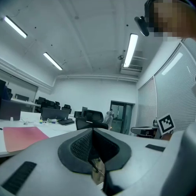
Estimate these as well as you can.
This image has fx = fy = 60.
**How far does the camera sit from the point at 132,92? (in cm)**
I'd say 280.1 centimetres.

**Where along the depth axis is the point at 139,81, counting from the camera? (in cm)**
It's about 241.6 centimetres away.

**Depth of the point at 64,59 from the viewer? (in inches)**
Its depth is about 101.1 inches.

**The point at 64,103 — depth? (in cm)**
Roughly 321.4 centimetres from the viewpoint.

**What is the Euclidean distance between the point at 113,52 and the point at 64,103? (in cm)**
roughly 364.2 centimetres

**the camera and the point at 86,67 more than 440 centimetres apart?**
nope

